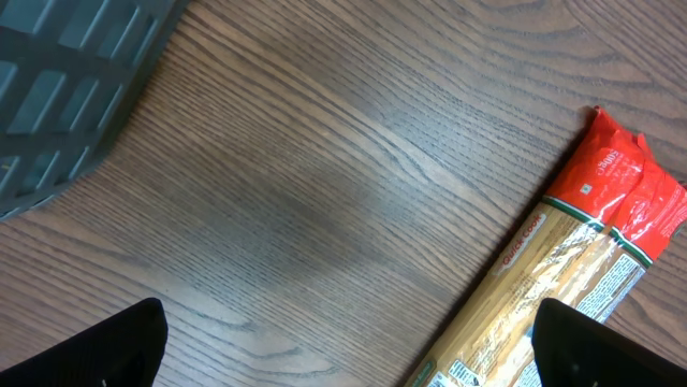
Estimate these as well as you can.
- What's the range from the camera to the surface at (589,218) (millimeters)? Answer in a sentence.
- The distance between the lens and the surface at (589,218) is 217 mm.
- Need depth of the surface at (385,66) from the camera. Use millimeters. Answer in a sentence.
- The surface at (385,66) lies at roughly 223 mm from the camera.
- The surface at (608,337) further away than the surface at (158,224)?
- No
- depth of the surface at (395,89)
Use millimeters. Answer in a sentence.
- The surface at (395,89) is at a depth of 225 mm.
